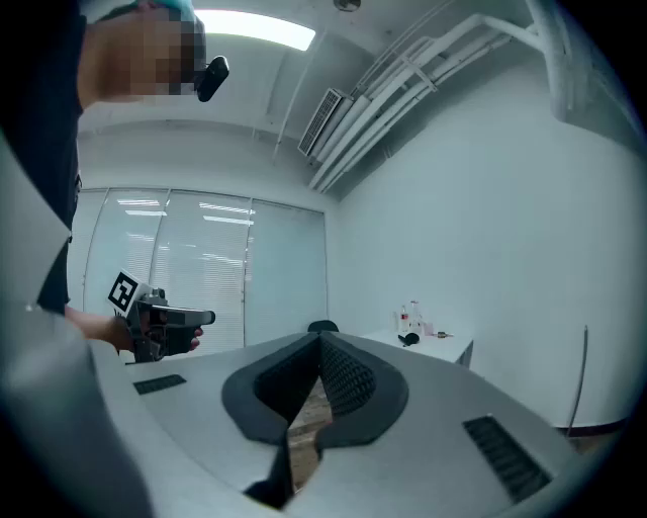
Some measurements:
Looking at pixel (316, 144) and pixel (344, 269), what sits nearer the lens is pixel (316, 144).
Between pixel (316, 144) and pixel (198, 171), the distance is 1.68 m.
Of the two, pixel (250, 272) and pixel (335, 176), the one nearest the camera is pixel (250, 272).
The camera sees pixel (313, 231) at a depth of 2.28 m.
distance from pixel (250, 272) to pixel (312, 256) is roughly 0.88 m
